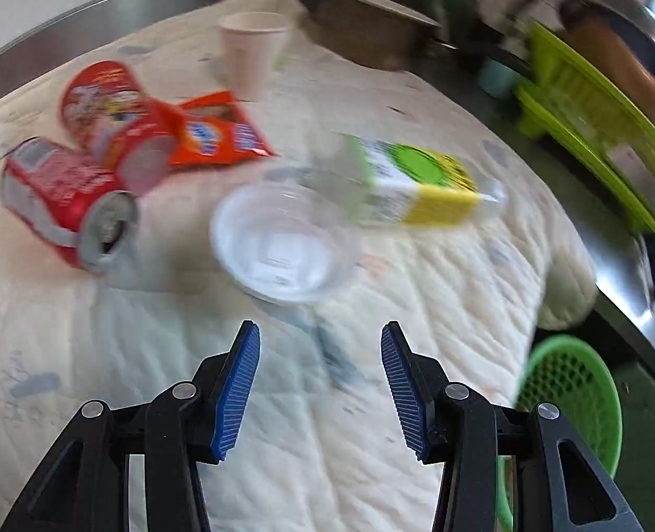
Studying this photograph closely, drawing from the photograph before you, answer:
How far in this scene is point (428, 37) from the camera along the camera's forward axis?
1.166ft

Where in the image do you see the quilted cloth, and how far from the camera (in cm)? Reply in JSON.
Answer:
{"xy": [352, 424], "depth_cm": 17.1}

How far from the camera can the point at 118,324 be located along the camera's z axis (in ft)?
0.547

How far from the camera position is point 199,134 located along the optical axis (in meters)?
0.211

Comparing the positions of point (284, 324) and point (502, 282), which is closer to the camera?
point (284, 324)

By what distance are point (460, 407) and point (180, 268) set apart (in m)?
0.183

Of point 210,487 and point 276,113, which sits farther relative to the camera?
point 276,113

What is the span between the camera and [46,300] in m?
0.157

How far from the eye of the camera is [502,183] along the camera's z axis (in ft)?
0.996

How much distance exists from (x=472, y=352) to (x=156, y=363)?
208mm

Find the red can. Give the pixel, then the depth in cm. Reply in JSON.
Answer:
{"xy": [68, 206], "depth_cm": 13.1}

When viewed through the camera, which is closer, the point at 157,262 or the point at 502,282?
the point at 157,262

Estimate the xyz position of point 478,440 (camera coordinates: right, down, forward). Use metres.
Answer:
(0.033, 0.039, 0.058)

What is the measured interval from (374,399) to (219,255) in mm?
130

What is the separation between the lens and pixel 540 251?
27.5 centimetres

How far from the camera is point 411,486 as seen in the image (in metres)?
0.157

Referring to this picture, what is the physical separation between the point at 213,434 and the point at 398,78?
46.6 cm

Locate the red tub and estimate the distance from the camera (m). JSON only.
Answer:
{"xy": [109, 115], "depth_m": 0.166}

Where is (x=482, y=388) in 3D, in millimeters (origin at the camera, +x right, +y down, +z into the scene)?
(109, 87, 196)

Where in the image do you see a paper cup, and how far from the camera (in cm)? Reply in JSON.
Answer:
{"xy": [253, 47], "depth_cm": 23.7}

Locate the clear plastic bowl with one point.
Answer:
[287, 243]

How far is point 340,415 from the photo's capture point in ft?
0.567

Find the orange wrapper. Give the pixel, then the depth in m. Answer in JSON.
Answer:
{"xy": [214, 136], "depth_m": 0.218}
